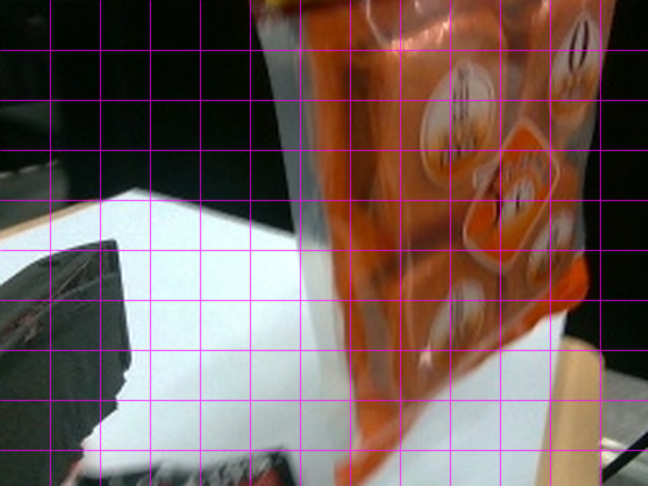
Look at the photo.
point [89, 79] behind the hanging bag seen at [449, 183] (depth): 1249 millimetres.
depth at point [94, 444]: 309 millimetres.
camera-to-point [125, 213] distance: 610 millimetres.
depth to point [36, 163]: 2499 millimetres.
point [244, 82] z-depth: 1306 millimetres.
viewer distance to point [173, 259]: 522 millimetres.
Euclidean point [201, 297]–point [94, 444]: 171 millimetres.
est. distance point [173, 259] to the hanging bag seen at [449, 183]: 388 millimetres.
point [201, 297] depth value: 464 millimetres.
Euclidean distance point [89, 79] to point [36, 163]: 1271 millimetres.
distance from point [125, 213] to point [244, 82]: 778 millimetres.
